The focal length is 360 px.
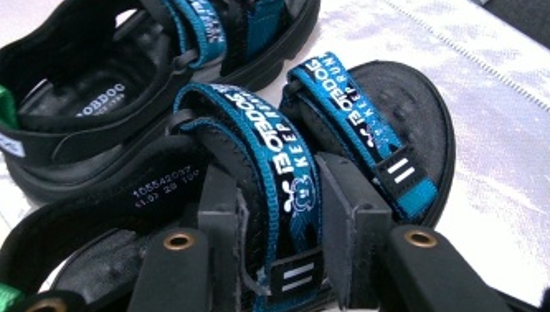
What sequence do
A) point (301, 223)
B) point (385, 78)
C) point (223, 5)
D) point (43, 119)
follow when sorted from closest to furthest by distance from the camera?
point (301, 223), point (43, 119), point (385, 78), point (223, 5)

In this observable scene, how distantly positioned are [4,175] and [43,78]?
6.1cm

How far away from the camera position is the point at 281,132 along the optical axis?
88 mm

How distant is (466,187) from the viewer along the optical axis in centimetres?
18.2

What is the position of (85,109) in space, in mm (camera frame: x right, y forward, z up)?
(-94, 171, 23)

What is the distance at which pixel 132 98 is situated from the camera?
17.7cm

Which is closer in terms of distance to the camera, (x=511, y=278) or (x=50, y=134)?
(x=50, y=134)

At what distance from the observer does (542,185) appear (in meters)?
0.18

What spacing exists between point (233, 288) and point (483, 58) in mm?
195

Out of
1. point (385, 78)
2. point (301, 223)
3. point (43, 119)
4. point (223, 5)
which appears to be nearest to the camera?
point (301, 223)

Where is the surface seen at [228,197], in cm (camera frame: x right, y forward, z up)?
(-1.0, 7.9, -0.9)

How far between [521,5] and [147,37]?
4.700 ft

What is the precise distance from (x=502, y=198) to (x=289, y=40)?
0.433 ft

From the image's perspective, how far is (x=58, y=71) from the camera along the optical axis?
6.47 inches

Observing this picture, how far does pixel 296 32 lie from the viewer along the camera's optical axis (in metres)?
0.20

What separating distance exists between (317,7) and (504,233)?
149 mm

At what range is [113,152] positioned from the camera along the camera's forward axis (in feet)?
0.54

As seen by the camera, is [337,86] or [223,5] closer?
[337,86]

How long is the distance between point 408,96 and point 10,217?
0.636 feet

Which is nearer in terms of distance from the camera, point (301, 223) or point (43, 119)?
point (301, 223)

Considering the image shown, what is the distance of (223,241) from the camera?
0.239 ft

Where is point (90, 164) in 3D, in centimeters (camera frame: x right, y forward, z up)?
(-8.6, 16.1, -0.4)

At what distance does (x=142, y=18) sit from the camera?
0.632ft
